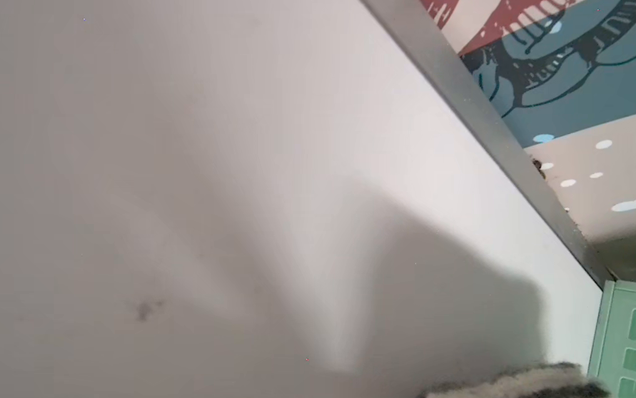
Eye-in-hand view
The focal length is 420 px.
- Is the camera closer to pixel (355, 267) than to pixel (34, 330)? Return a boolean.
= false
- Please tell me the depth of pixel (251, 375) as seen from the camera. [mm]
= 93
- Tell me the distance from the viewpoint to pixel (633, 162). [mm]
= 262
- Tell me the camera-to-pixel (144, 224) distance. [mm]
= 76
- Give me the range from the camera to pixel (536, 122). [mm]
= 236
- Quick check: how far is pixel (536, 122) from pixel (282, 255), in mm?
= 192
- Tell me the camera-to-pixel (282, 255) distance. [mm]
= 100
